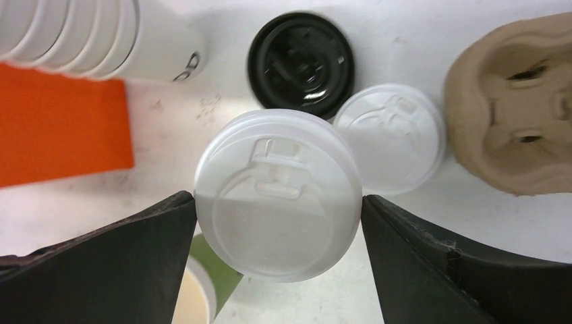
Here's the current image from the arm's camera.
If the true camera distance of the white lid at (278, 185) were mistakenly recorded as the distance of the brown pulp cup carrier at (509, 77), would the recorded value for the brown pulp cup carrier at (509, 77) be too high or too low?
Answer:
too low
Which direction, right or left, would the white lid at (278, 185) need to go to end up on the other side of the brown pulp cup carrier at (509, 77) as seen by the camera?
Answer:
right
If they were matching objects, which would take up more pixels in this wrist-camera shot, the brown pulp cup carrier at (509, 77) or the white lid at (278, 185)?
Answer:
the white lid
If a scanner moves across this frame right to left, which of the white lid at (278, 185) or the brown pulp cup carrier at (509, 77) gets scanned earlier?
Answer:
the brown pulp cup carrier
